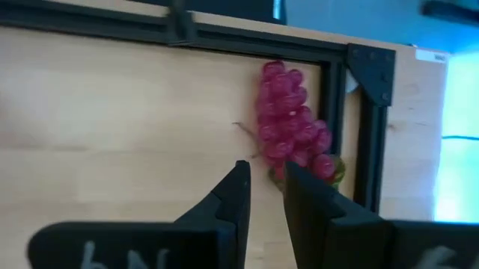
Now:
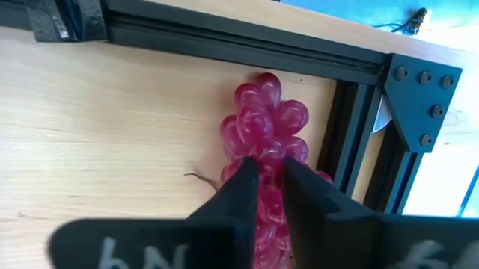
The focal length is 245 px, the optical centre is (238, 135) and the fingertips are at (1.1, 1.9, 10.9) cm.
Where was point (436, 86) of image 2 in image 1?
[381, 61]
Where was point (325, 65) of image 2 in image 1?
[310, 52]
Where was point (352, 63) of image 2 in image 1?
[325, 50]
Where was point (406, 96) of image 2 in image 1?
[363, 68]
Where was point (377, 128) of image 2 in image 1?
[349, 89]
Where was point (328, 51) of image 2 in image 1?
[311, 44]
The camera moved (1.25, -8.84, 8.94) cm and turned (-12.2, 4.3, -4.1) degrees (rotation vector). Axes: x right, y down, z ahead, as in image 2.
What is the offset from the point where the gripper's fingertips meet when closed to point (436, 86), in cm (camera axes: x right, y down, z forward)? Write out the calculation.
Match in image 1: (381, 61)
Lens distortion: small
Without the rotation = (381, 61) rotated by (12.2, -4.3, 4.1) degrees = (375, 15)
Parallax in y = 15 − 86 = -71 px
Pixels from centre = 15 − 135 = -120 px
Depth = (focal length × move down − pixels from centre × move ahead) ÷ parallax = (245 × (-8.84) − (-120) × 8.94) ÷ (-71) = (-2165.8 − (-1072.8)) ÷ (-71) = -1093 ÷ (-71) = 15.4 cm
Right of the camera ≈ 12.7 cm
Down from the camera ≈ -3.2 cm
Offset = (right, down, depth) − fingertips = (12.7, -3.2, 15.4) − (1.1, 1.9, 10.9) = (11.6, -5.1, 4.5) cm
Between the fingers? no
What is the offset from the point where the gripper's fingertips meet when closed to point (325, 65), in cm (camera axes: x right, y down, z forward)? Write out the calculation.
Match in image 1: (310, 52)
Lens distortion: small
Without the rotation = (310, 52) rotated by (12.2, -4.3, 4.1) degrees = (305, -4)
Parallax in y = -4 − 65 = -69 px
Pixels from centre = -4 − 135 = -139 px
Depth = (focal length × move down − pixels from centre × move ahead) ÷ parallax = (245 × (-8.84) − (-139) × 8.94) ÷ (-69) = (-2165.8 − (-1242.66)) ÷ (-69) = -923.14 ÷ (-69) = 13.4 cm
Right of the camera = (x − centre x) × depth ÷ focal length = (325 − 238) × 13.4 ÷ 245 = 4.8 cm
Down from the camera = (y − centre y) × depth ÷ focal length = (65 − 135) × 13.4 ÷ 245 = -3.8 cm
Offset = (right, down, depth) − fingertips = (4.8, -3.8, 13.4) − (1.1, 1.9, 10.9) = (3.7, -5.7, 2.5) cm
Between the fingers? no
